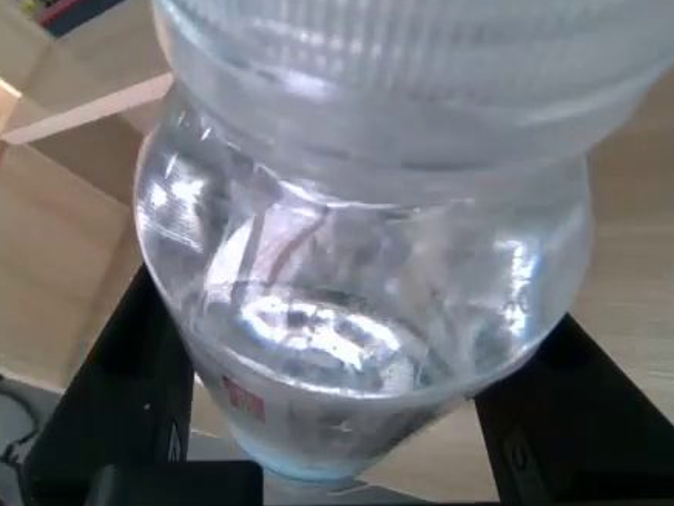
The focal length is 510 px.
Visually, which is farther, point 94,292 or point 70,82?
point 94,292

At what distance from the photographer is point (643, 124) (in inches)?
19.26

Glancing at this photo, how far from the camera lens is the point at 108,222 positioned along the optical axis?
864 millimetres

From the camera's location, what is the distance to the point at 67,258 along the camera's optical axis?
0.803 m

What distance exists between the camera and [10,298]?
2.385 ft

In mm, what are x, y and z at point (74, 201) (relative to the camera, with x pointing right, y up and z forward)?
(-446, 88, 811)

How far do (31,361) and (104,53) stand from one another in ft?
1.619

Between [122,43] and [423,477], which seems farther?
[122,43]

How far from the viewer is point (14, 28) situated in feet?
2.367

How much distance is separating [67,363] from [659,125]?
2.809 feet

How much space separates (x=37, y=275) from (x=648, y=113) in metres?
0.826

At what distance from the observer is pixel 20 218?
73.7 centimetres

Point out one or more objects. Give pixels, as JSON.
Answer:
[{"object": "bottle", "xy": [370, 278]}]

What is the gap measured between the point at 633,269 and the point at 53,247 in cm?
78.6

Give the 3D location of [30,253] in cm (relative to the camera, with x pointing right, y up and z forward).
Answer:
(-48.8, -0.2, 75.0)

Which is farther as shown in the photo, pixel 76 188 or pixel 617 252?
pixel 76 188

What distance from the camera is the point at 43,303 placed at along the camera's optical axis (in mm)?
770

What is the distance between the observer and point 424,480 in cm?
45.0
